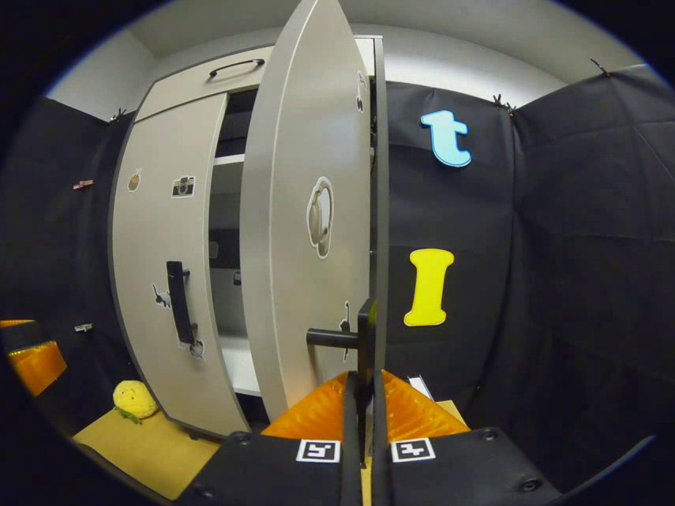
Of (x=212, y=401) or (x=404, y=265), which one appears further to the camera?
(x=404, y=265)

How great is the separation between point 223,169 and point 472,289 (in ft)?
3.08

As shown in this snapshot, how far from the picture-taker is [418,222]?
34.21 inches

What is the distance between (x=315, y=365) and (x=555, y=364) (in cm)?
91.0

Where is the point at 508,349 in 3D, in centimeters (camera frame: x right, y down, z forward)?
(69.5, 45.4, 79.9)

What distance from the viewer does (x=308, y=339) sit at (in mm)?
146

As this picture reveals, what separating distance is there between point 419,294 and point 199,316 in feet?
2.44

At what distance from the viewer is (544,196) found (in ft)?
2.25

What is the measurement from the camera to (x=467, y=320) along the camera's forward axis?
2.916ft

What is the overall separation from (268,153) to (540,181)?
3.399ft

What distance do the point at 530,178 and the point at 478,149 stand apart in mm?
257

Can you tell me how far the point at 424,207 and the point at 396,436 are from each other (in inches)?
35.13

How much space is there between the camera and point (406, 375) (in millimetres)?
901

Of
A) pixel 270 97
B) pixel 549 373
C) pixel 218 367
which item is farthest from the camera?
pixel 549 373

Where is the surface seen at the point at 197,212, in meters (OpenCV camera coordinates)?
(-0.221, -0.072, 0.351)

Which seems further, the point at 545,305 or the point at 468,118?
the point at 468,118

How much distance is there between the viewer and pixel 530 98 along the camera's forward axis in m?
0.86

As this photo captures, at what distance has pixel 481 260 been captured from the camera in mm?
876

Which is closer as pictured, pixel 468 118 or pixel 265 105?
pixel 265 105

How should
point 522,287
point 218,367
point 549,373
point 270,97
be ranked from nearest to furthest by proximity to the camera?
point 270,97, point 218,367, point 549,373, point 522,287

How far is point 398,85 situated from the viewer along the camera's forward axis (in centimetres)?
86.6

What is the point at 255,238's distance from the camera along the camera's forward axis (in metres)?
0.11

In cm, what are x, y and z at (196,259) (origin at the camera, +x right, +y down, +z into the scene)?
(-22.4, 1.0, 35.6)
